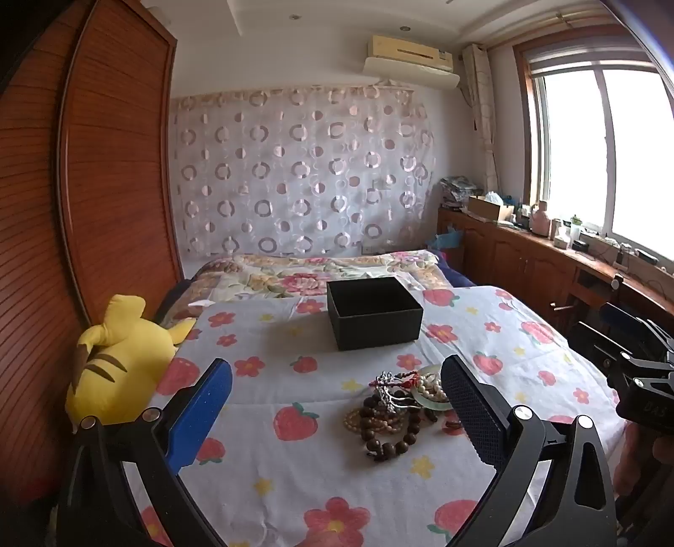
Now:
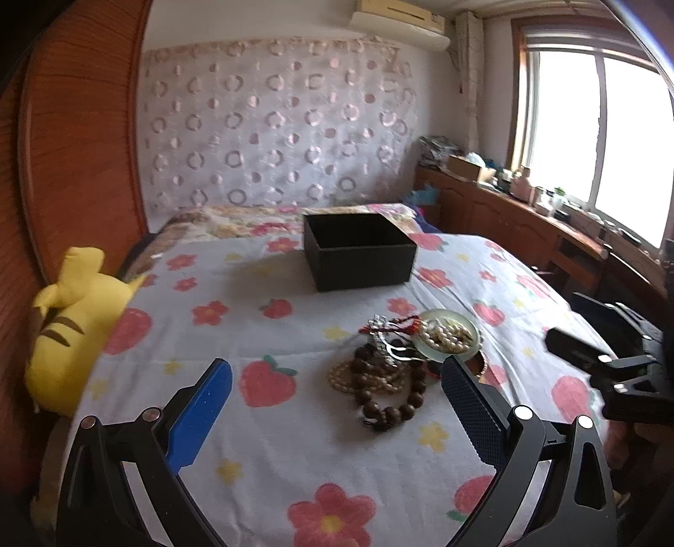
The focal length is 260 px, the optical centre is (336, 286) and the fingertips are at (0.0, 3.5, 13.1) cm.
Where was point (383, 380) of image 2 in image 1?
[385, 423]
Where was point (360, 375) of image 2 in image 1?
[367, 419]
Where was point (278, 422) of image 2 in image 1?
[302, 452]
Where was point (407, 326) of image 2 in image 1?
[407, 380]
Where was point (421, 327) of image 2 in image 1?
[419, 381]
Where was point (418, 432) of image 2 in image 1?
[410, 463]
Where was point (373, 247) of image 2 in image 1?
[384, 313]
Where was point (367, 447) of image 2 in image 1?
[369, 473]
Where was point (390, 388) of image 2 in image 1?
[390, 429]
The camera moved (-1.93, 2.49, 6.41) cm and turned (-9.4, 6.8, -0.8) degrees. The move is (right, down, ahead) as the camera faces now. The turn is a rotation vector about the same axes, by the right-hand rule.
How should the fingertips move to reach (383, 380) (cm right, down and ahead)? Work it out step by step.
In image 1: (385, 423)
Lens distortion: too large to triangulate
Estimated depth ~ 20.1 cm
Right of the camera ~ 3.9 cm
Down from the camera ~ 7.7 cm
Offset = (right, down, depth) - fingertips = (3.9, 7.7, 20.1) - (0.0, 3.5, 13.1) = (3.9, 4.2, 7.0) cm
Would closing now pinch that exact spot? no
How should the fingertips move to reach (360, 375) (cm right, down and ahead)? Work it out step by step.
In image 1: (367, 419)
Lens distortion: too large to triangulate
Estimated depth ~ 19.8 cm
Right of the camera ~ 1.9 cm
Down from the camera ~ 7.1 cm
Offset = (right, down, depth) - fingertips = (1.9, 7.1, 19.8) - (0.0, 3.5, 13.1) = (1.9, 3.6, 6.7) cm
Would closing now pinch that exact spot? no
